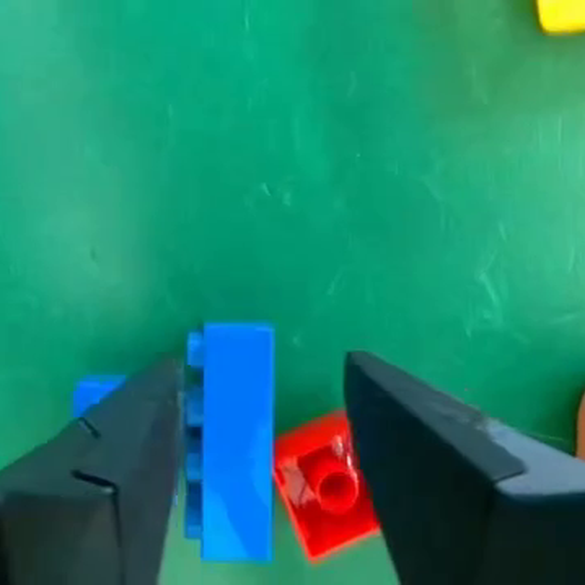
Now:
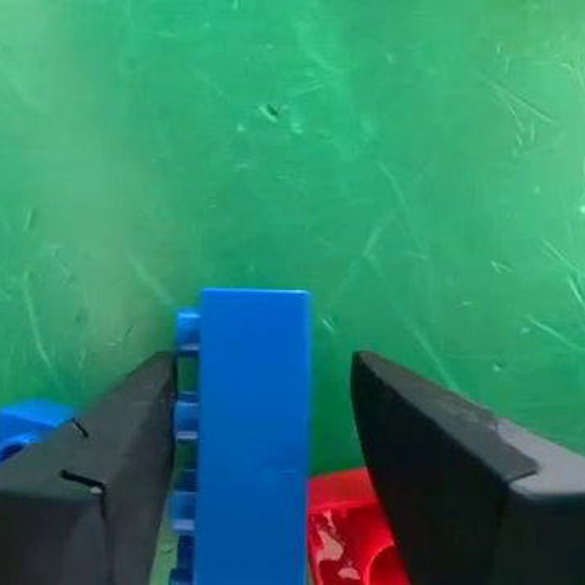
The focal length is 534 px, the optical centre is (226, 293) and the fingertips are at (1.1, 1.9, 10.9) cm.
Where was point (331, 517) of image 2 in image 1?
[295, 461]
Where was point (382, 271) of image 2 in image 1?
[337, 302]
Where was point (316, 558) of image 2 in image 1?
[284, 495]
